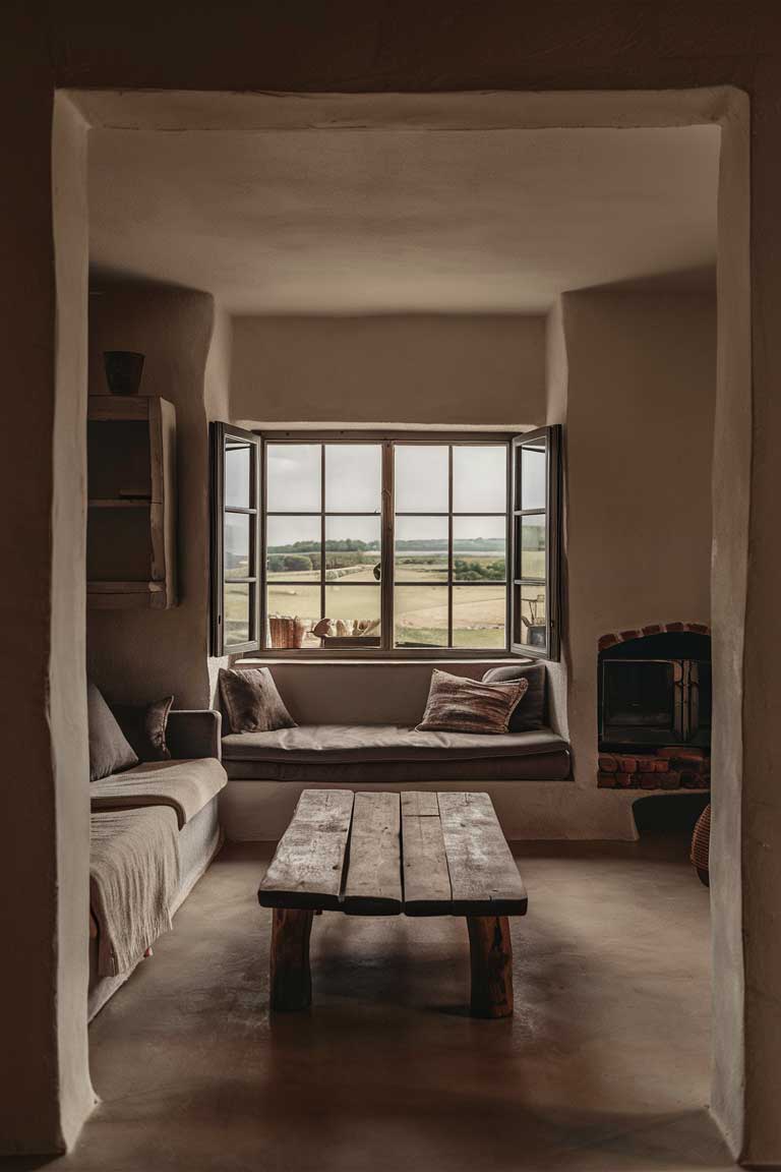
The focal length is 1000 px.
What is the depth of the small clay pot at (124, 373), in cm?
507.4
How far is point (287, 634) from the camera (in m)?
6.363
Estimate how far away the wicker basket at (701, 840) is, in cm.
377.1
